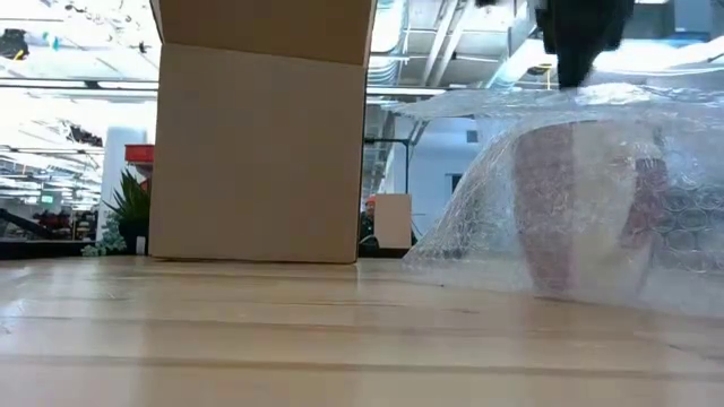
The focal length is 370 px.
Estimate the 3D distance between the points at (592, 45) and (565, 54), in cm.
1.4
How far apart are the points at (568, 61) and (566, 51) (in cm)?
0.6
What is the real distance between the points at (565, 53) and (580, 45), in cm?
0.9
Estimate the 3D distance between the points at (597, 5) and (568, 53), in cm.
2.9
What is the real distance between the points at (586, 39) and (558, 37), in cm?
1.6
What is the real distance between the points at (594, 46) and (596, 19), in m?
0.01
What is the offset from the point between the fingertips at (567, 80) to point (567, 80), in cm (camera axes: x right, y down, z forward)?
-0.1, 0.0, -0.1
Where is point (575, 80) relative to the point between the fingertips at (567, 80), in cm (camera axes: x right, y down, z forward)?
0.4, 0.0, -0.1
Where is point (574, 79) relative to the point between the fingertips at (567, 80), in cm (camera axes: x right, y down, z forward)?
0.2, 0.1, -0.5
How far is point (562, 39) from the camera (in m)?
0.23
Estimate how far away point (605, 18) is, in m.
0.22
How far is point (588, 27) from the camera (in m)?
0.22
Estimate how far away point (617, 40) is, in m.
0.29
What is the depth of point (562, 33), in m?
0.23
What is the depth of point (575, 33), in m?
0.22
